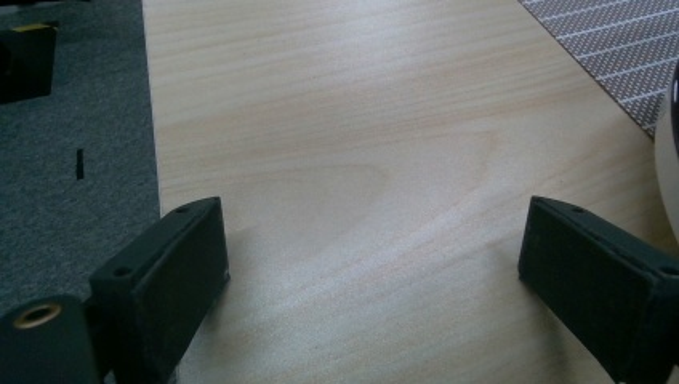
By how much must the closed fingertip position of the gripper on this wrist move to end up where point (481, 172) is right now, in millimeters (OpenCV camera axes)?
(38, -14, 4)

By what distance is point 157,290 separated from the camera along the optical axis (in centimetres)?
6.2

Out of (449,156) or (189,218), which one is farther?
(449,156)

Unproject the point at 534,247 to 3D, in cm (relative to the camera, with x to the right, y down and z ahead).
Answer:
(4.6, 1.3, 8.3)

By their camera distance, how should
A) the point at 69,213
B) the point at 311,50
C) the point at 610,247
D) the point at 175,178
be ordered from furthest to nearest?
the point at 69,213, the point at 311,50, the point at 175,178, the point at 610,247

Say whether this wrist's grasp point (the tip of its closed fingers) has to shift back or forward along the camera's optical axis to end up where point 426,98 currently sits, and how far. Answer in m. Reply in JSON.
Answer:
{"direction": "forward", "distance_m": 0.019}

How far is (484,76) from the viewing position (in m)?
0.138

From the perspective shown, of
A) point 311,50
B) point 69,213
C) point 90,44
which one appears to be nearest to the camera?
point 311,50

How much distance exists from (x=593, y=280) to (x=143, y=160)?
101.4cm

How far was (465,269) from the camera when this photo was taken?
101 mm

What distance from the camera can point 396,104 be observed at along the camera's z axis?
131mm

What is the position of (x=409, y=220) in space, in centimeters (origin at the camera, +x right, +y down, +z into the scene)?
(2.2, 0.9, 10.9)

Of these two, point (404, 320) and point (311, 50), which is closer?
point (404, 320)

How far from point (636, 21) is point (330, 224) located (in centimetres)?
16.7

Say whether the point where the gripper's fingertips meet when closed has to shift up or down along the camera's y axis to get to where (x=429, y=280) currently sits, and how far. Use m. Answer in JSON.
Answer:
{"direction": "down", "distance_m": 0.018}

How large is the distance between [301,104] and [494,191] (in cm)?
7.5

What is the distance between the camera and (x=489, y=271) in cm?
10.1

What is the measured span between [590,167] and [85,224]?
3.247 ft

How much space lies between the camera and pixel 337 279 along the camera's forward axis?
0.100 m

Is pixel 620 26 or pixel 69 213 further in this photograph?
pixel 69 213

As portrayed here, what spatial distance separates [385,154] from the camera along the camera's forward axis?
0.120m

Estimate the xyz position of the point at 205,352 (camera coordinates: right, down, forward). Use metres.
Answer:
(-0.035, 0.042, 0.091)

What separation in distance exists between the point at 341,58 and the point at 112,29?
1.351 meters

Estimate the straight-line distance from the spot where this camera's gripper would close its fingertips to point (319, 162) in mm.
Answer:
25

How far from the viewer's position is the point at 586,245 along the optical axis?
0.066 meters

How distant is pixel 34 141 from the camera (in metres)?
0.938

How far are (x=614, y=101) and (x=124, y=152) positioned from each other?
1.040 metres
